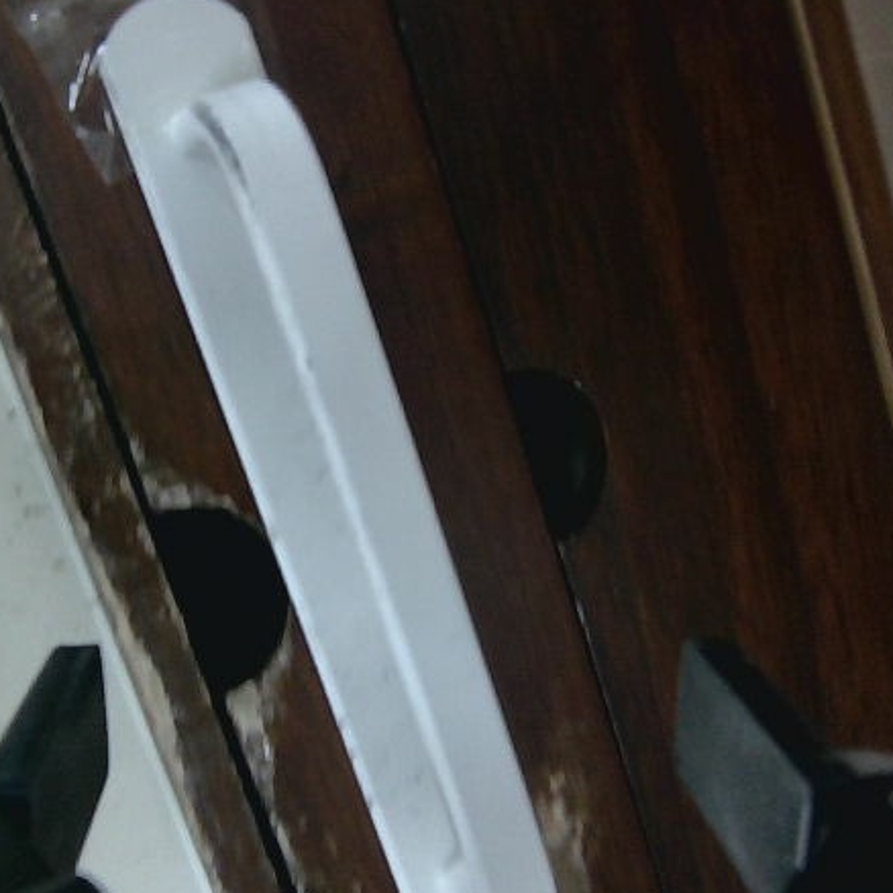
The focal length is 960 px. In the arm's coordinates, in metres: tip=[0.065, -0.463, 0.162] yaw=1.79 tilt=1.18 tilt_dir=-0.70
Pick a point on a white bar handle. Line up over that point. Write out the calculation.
White bar handle: at (219, 145)
Going straight down, the gripper lands at: (405, 636)
Gap right in the picture ≈ -0.059 m
Gap up in the picture ≈ 0.062 m
Picture right, in the arm's axes = (cos(yaw), sin(yaw)) = (cos(1.79), sin(1.79)) = (-0.217, 0.976)
Picture up, in the arm's axes = (-sin(yaw), cos(yaw)) = (-0.976, -0.217)
Move = gap right * picture right + gap up * picture up = -0.059 * (-0.217, 0.976) + 0.062 * (-0.976, -0.217) = (-0.048, -0.071) m
Goal = tip + move = (0.065, -0.463) + (-0.048, -0.071) = (0.017, -0.534) m
Length of the move = sqrt((-0.048)^2 + (-0.071)^2) = 0.086 m
Already lined up (within 0.02 m)? 0.086 >= 0.02, so no
